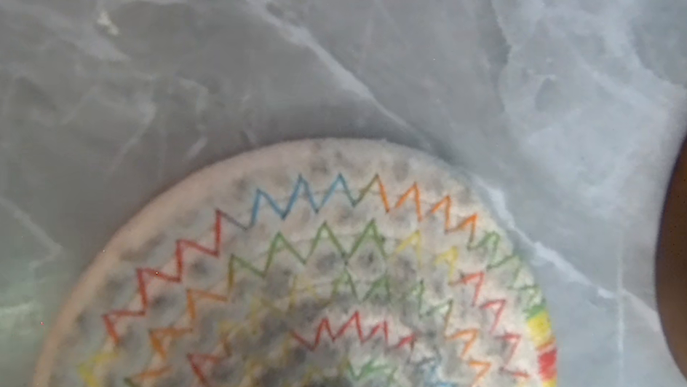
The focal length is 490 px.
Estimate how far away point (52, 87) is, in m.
0.080
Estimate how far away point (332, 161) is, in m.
0.089
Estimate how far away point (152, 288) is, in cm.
8.4
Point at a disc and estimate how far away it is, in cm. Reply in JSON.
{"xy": [323, 271], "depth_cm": 9.1}
